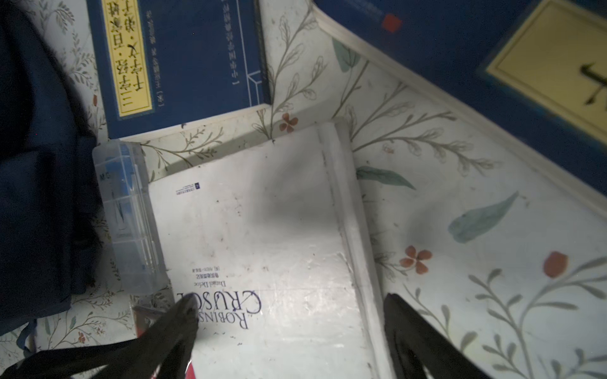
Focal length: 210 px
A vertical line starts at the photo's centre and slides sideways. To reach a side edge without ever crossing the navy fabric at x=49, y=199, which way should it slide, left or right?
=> right
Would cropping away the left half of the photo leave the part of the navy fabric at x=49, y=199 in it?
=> no
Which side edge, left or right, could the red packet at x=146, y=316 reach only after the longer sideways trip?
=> right
